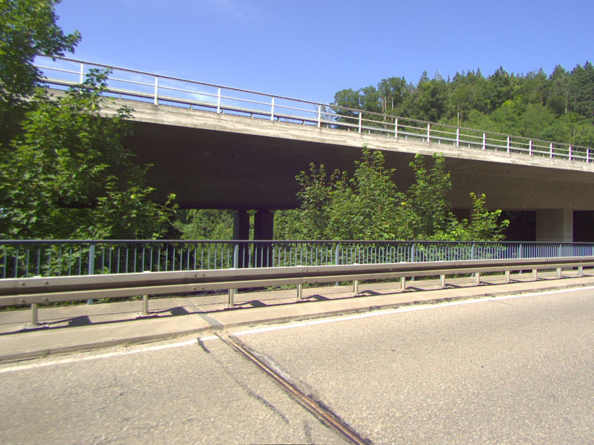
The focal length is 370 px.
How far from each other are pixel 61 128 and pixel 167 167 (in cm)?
1046

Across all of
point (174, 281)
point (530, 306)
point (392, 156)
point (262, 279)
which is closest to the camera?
point (174, 281)

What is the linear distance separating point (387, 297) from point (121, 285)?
14.7 ft

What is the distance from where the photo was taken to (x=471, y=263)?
8.90 metres

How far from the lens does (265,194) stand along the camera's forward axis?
2058cm

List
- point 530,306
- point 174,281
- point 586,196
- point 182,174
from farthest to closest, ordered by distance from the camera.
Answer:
point 586,196 → point 182,174 → point 530,306 → point 174,281

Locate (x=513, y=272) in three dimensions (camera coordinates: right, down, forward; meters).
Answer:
(6.68, 1.47, 11.47)

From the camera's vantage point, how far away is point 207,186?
18.8 meters

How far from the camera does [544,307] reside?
688 centimetres

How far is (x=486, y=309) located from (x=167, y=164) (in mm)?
14980

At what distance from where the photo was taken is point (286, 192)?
69.6 feet

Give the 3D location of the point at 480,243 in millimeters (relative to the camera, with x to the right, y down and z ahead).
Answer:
(6260, 689, 12671)

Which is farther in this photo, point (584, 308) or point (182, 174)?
point (182, 174)

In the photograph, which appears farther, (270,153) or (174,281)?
(270,153)

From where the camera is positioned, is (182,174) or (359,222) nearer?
(359,222)

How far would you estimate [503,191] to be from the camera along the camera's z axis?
30729 mm

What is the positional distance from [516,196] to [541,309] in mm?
29108

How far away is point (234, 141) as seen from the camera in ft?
56.1

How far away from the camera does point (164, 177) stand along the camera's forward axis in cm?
1752

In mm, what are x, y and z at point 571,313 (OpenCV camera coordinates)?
(4727, 1515, 6420)

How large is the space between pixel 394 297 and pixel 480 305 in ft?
5.20

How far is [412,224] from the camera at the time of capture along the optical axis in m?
12.2

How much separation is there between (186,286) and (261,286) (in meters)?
2.37
